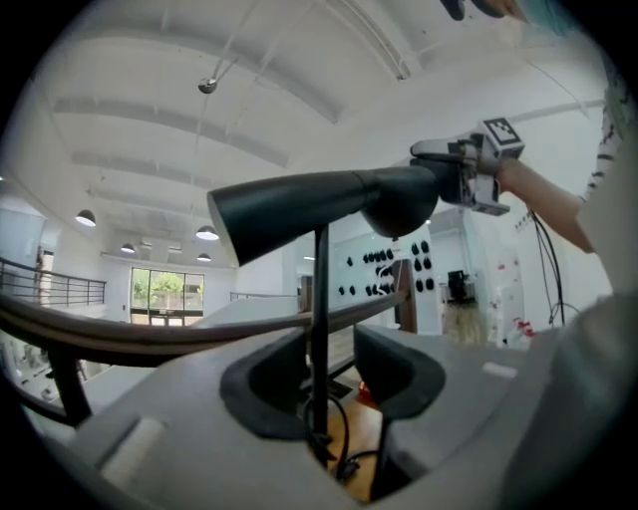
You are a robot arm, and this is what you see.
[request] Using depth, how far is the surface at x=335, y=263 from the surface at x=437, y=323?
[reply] 117.3in
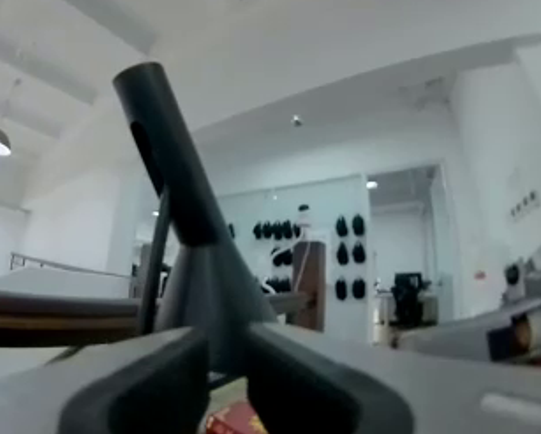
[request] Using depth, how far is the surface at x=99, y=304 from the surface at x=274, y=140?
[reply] 153.9in
